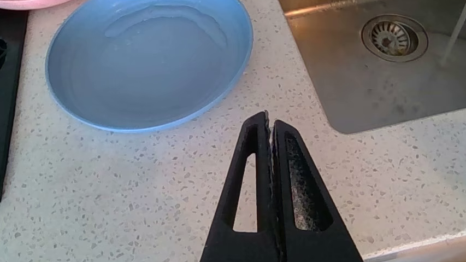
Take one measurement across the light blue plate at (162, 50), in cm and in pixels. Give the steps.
Physical size ≈ 19.9 cm
Opposite edges: (46, 77), (252, 30)
Size in the image = √((252 - 46)² + (77 - 30)²) = 211 px
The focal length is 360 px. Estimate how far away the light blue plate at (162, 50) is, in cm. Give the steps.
Depth = focal length · physical size / size in the image = 360 · 19.9 / 211 = 34.0 cm
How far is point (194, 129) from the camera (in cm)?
32.3
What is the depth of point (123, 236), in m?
0.278
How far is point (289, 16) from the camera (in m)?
0.710
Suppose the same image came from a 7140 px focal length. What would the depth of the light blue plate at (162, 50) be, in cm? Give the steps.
Depth = focal length · physical size / size in the image = 7140 · 19.9 / 211 = 673.4 cm
